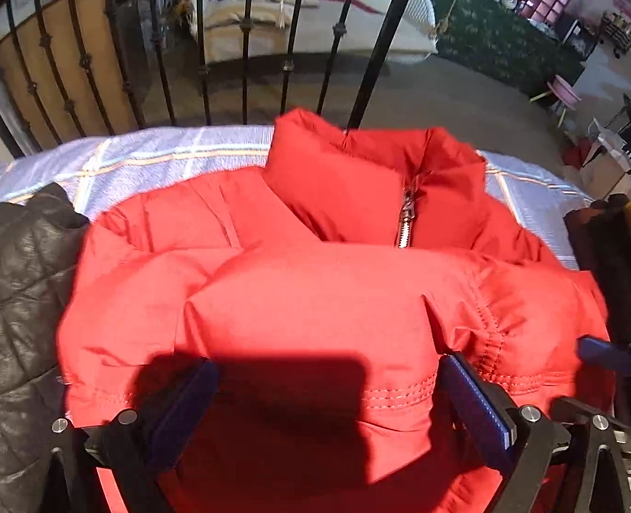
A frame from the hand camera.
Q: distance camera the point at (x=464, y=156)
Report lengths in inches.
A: 9.5 in
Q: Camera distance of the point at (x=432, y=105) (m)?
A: 1.306 m
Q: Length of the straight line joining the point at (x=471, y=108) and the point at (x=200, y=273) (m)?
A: 1.871 m
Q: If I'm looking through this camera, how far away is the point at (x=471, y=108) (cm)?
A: 140.1 cm
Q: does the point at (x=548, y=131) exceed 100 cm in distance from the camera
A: yes
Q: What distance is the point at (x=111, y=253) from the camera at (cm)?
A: 16.2 cm
